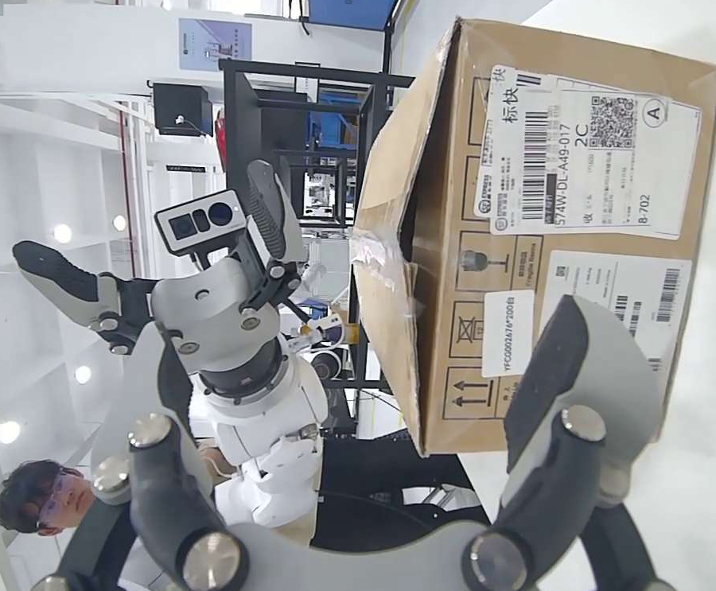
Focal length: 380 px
Question: Give me the range from the camera to pixel column 93, row 59.
[1] 3587 millimeters
[2] 1043 millimeters
[3] 562 millimeters
[4] 1934 millimeters
Answer: 1

Question: Has pixel column 582, row 200 got more than 500 millimeters of space between it and the camera?
[1] No
[2] Yes
Answer: 1

Question: Identify the one closer to the camera: pixel column 387, row 447 or pixel column 450, row 433.
[1] pixel column 450, row 433
[2] pixel column 387, row 447
Answer: 1

